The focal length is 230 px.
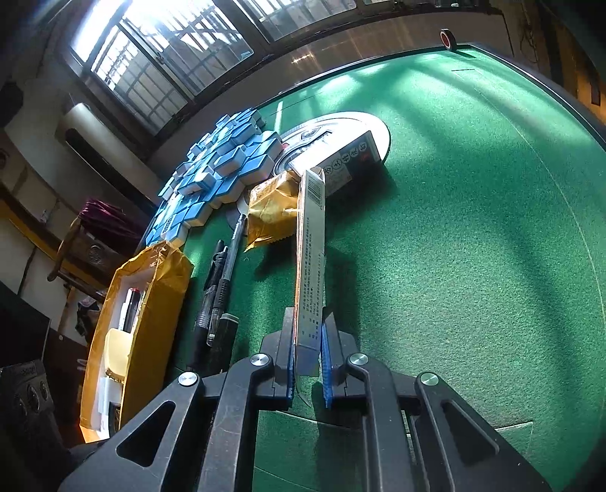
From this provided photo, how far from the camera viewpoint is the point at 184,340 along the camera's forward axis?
207 mm

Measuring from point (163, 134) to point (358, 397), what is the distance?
2.042 m

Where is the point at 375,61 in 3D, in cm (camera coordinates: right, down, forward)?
(17.3, -47.5, 40.0)

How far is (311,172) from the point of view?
0.463 feet

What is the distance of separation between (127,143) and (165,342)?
2.013 meters

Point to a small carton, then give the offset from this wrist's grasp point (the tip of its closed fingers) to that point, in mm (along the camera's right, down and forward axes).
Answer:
[349, 163], offset (38, -119, 62)

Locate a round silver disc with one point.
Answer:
(341, 125)

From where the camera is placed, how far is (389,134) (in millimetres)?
218

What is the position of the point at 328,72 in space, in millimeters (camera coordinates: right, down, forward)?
(63, -493, 478)

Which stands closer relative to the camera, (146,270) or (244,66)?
(146,270)

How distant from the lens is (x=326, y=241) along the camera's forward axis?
183 millimetres

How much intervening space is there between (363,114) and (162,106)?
78.41 inches

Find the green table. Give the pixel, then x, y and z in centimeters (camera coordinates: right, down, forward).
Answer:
(474, 235), at (11.0, -1.4, 12.2)

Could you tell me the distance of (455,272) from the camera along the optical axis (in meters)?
0.119

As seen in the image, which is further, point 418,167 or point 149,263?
point 149,263

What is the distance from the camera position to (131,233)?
0.945 metres

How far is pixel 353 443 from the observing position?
96 millimetres

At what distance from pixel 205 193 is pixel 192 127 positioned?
1.428 meters

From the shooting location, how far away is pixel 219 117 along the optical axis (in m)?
1.254

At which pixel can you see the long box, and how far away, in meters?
(311, 265), 0.108 meters

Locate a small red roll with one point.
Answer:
(446, 38)

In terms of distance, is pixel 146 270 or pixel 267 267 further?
pixel 146 270
